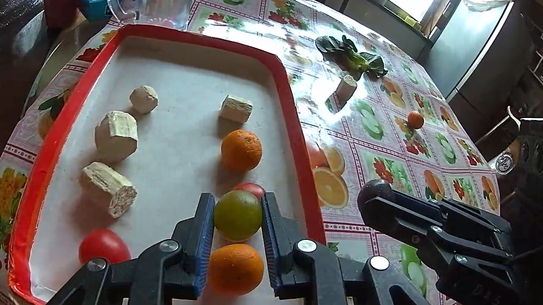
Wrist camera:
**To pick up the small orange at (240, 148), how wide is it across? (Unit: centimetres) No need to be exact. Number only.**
3

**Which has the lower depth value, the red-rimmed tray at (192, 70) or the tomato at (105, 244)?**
tomato

